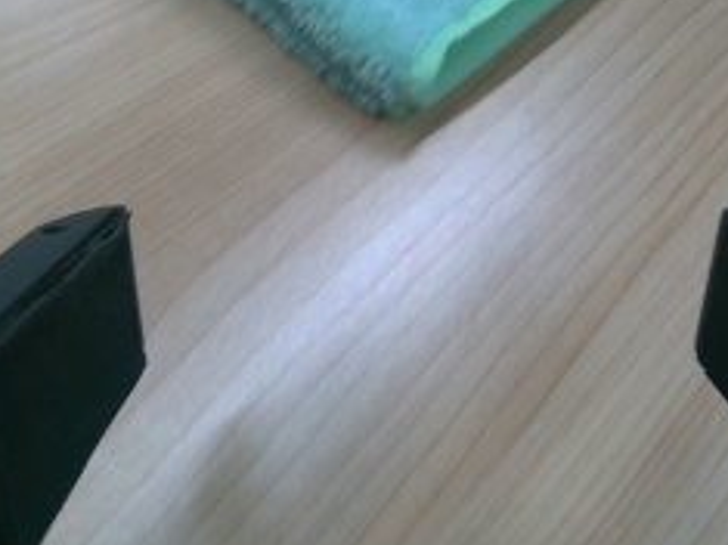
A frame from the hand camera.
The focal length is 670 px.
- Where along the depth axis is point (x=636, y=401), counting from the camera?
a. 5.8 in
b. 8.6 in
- a.
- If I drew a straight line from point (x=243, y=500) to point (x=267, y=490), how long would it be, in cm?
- 0.5 cm
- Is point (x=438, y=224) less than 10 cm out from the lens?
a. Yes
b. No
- b.
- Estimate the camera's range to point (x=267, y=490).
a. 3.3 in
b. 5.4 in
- b.
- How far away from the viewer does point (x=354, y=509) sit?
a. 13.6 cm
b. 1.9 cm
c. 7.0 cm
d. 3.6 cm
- a.
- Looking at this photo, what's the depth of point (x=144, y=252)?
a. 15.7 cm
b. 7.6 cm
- a.
